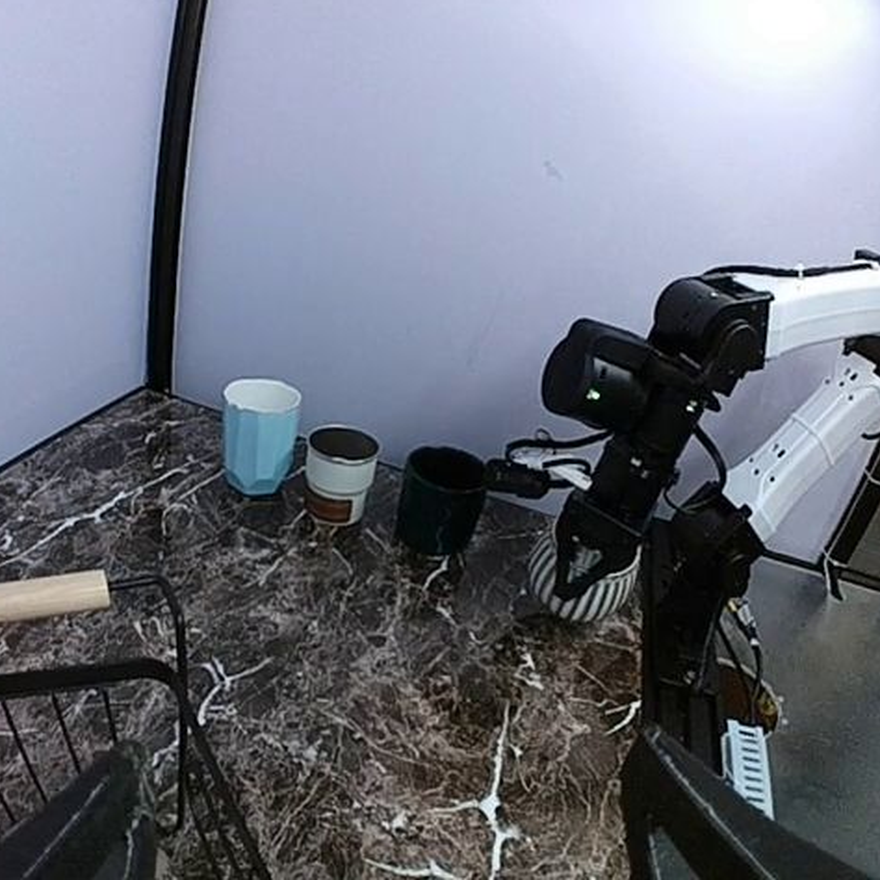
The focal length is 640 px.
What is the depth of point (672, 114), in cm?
59.2
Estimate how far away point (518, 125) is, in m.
0.658
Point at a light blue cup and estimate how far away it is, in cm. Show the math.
Location: (262, 407)
Opposite edges: (261, 379), (261, 494)
Size in the image = 494 - 379 = 115 px
Physical size: about 12.6 cm
Depth = focal length * physical size / size in the image = 640 * 12.6 / 115 = 70.1 cm
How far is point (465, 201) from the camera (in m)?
0.714
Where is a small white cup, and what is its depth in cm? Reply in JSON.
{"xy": [340, 463], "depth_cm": 62.6}
